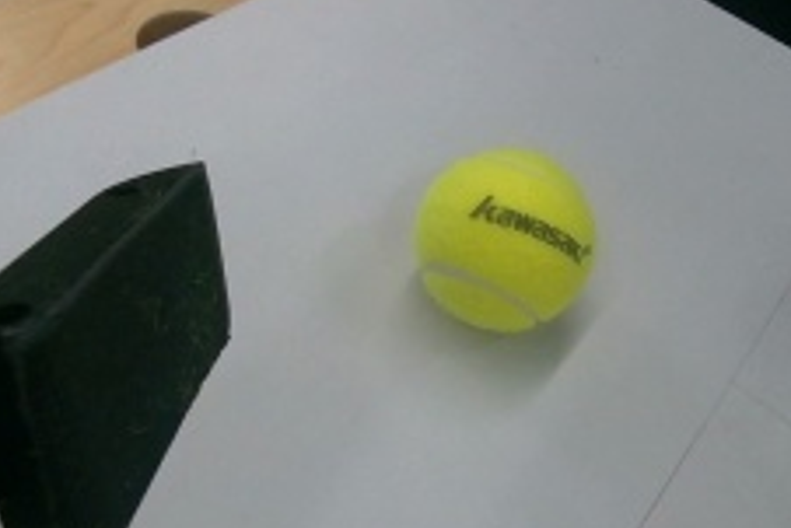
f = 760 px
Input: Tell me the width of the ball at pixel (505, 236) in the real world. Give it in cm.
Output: 6.2 cm
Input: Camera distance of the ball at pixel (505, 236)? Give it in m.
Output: 0.251 m
